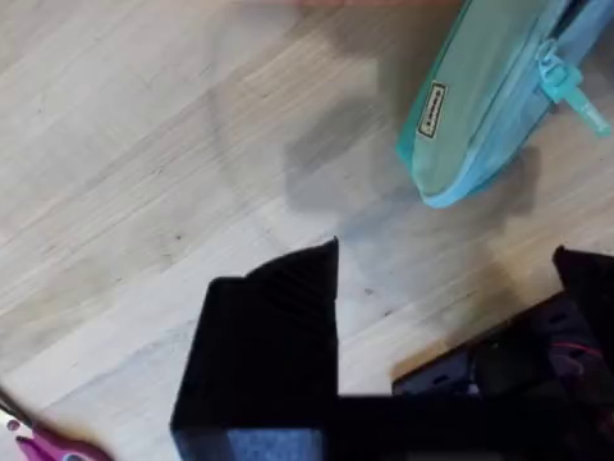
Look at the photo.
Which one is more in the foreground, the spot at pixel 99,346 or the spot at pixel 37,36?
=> spot at pixel 37,36
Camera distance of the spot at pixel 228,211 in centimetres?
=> 38.0
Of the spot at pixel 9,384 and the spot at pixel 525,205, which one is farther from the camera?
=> spot at pixel 9,384
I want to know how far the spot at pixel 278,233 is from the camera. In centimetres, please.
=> 38.3
